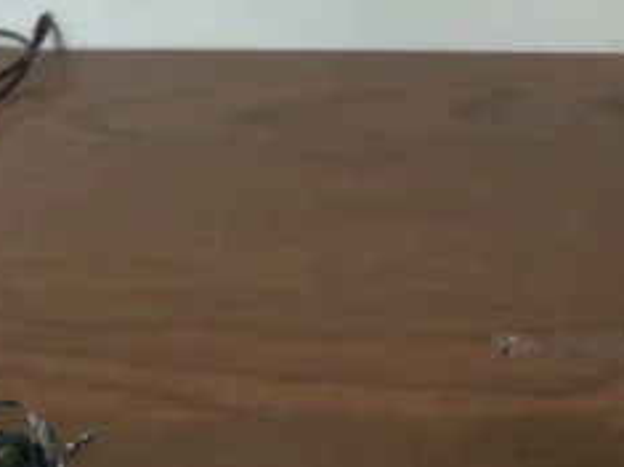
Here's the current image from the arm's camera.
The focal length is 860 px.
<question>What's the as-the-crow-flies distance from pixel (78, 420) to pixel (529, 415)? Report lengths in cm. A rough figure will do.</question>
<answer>Straight line: 17 centimetres.</answer>
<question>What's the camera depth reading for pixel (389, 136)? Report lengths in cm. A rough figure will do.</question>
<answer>Roughly 51 centimetres.</answer>
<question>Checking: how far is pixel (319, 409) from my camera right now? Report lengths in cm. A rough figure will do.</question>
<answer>About 33 centimetres from the camera.</answer>
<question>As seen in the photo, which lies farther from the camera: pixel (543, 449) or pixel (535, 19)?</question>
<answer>Pixel (535, 19) is farther.</answer>
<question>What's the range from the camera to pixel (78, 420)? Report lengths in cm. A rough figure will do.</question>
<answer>About 34 centimetres from the camera.</answer>
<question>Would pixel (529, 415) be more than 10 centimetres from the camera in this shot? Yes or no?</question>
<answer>yes</answer>
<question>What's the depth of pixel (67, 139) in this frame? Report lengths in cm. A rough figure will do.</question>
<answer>54 centimetres or so.</answer>
